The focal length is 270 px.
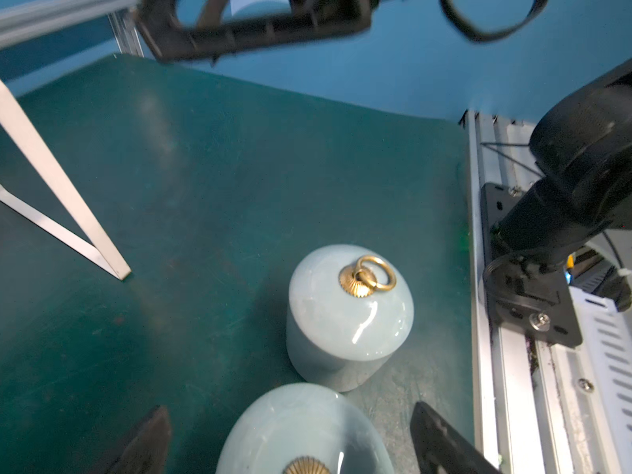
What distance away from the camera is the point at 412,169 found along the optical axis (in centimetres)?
35.9

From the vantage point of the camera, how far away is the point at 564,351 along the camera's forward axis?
0.761 ft

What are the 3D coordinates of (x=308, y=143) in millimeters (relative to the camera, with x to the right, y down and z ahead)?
(-12, -118, 366)

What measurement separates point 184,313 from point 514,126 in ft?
1.73

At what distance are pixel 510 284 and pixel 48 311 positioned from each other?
0.39 m

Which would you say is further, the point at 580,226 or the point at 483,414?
the point at 580,226

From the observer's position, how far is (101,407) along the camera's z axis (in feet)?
0.52

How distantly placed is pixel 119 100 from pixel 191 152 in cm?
16.1

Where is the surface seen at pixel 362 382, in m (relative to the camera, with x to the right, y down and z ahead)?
(0.031, 0.093, 0.181)

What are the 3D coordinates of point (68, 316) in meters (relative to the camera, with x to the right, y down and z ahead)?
(-0.194, 0.058, 0.186)

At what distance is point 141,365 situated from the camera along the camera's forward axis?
17.5 centimetres

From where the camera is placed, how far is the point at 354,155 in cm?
36.1

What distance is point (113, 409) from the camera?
0.518 ft

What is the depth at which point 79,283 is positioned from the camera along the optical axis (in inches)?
8.01

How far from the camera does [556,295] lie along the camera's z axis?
25.0 cm

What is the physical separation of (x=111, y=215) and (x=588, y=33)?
61.7 cm

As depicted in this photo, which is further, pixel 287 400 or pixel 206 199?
pixel 206 199

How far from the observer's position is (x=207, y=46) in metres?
0.09

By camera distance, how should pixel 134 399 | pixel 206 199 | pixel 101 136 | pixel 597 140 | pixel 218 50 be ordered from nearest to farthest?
pixel 218 50 → pixel 134 399 → pixel 597 140 → pixel 206 199 → pixel 101 136

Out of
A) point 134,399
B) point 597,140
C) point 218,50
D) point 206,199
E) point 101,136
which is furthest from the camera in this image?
point 101,136

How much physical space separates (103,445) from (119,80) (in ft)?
1.54

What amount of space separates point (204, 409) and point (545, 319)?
0.27 m

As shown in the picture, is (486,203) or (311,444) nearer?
(311,444)
